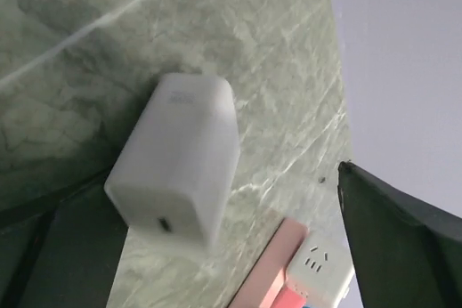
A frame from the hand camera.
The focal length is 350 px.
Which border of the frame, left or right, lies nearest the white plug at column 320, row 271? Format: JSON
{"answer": "right"}
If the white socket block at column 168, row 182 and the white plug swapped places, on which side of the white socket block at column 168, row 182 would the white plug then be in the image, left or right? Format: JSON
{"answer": "left"}
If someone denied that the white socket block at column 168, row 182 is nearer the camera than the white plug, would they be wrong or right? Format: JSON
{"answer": "wrong"}
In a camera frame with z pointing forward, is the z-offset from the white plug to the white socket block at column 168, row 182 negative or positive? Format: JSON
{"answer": "negative"}
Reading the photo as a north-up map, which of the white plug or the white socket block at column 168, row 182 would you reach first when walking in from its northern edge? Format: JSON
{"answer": "the white socket block"}
